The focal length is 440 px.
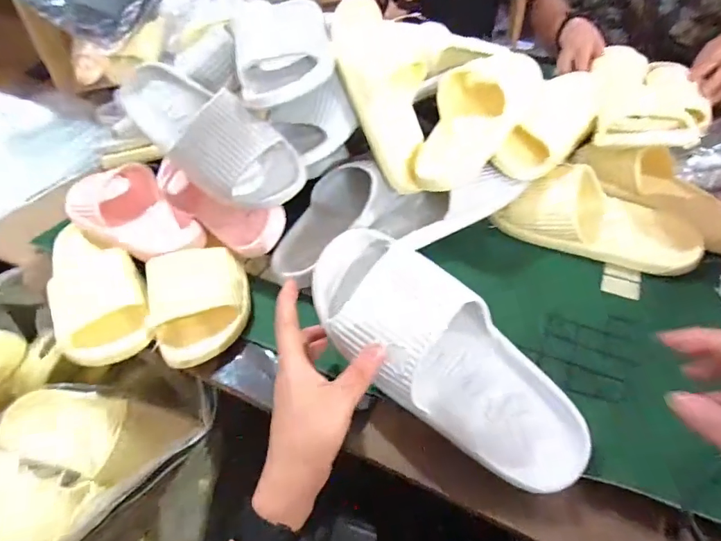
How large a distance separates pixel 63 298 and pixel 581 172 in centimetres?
65.2

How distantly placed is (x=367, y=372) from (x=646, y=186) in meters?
0.47

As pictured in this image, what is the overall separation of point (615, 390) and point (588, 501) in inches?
4.19

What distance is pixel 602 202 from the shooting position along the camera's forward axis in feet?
1.82

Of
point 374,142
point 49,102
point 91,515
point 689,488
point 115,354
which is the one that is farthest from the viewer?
point 49,102

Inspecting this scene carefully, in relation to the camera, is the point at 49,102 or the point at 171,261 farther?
the point at 49,102

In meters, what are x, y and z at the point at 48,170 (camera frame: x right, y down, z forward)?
(-0.692, -0.220, 0.955)

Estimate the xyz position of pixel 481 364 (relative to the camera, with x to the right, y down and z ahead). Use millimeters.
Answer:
(101, 78, 367)

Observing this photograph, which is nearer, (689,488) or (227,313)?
(689,488)

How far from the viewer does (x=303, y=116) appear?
0.54m

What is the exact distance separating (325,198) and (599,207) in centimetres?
35.5

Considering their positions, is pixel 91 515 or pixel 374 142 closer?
pixel 91 515

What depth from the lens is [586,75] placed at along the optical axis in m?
0.76

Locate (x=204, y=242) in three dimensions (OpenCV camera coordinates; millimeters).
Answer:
(-201, -36, 559)

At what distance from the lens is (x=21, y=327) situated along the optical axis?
563 millimetres

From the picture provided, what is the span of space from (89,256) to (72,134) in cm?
53.0

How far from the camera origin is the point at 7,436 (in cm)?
49.0

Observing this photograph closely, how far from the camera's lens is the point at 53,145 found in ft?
3.14

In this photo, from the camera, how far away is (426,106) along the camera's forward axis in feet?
1.87

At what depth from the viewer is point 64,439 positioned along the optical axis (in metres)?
0.52

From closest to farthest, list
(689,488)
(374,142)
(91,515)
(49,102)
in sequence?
(689,488) → (91,515) → (374,142) → (49,102)

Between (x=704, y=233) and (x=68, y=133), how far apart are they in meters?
1.18

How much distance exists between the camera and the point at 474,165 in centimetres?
53.6
